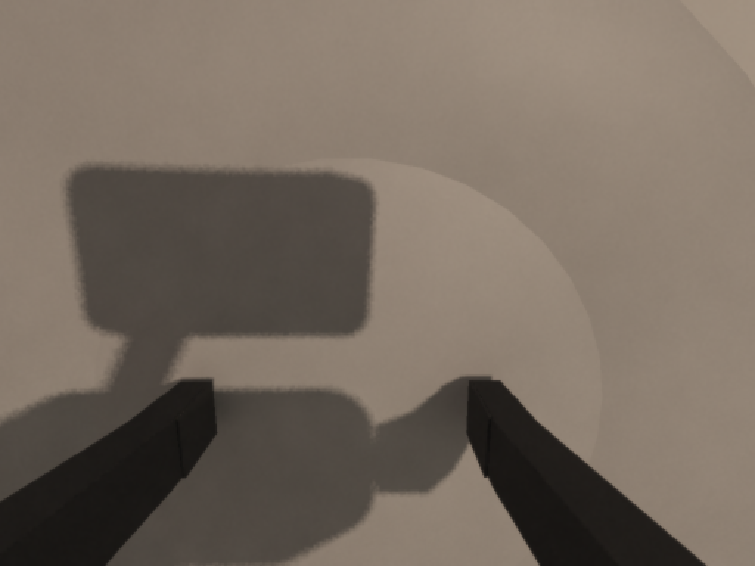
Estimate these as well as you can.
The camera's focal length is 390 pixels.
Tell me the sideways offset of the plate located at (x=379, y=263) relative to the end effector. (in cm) 1.1 centimeters right
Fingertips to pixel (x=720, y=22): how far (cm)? 14.2 centimeters
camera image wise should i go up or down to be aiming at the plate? up
